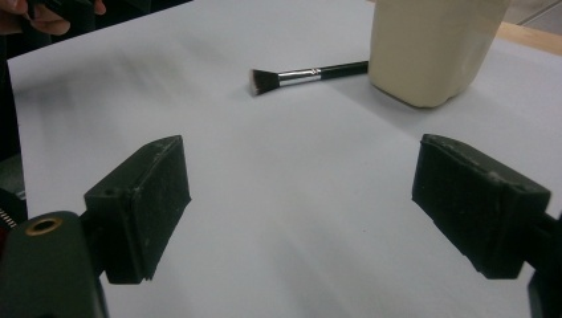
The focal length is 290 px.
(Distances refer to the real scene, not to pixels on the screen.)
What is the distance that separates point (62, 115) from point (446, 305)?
0.397 m

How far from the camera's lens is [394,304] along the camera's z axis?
0.155m

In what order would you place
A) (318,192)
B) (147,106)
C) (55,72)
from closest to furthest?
1. (318,192)
2. (147,106)
3. (55,72)

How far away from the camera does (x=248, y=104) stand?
0.301m

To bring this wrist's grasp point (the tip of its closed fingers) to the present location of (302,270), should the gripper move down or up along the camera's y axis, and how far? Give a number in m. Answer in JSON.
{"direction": "down", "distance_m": 0.061}

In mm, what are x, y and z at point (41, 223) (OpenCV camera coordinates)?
(-55, 15, 66)

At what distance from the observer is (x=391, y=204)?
19.9cm

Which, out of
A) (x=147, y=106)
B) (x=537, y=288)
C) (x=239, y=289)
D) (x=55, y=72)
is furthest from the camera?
(x=55, y=72)

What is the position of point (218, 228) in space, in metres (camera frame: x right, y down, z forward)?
(-0.044, 0.049, 0.201)

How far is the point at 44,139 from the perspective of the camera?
11.67 inches

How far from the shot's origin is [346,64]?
313 mm

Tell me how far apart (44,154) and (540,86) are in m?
0.480

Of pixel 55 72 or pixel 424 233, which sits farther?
pixel 55 72

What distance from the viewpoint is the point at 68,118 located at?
32.0 cm

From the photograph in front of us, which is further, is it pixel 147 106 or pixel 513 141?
pixel 147 106

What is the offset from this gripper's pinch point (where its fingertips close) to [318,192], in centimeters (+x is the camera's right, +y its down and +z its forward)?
(1.9, 1.9, 10.1)

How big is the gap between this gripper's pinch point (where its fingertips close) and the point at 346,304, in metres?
0.091

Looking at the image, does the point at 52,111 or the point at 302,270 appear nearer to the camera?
the point at 302,270

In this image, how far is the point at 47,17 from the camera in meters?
0.288

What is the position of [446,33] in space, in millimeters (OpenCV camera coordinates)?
(122, -93, 212)

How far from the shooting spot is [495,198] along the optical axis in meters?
0.069

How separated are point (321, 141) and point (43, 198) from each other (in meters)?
0.240

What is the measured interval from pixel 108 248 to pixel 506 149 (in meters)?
0.266

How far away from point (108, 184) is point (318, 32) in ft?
1.277

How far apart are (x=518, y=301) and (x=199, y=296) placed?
0.174 m

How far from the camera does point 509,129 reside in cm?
23.5

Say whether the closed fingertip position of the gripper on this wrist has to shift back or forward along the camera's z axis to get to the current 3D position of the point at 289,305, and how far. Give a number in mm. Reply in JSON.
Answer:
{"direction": "forward", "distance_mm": 49}
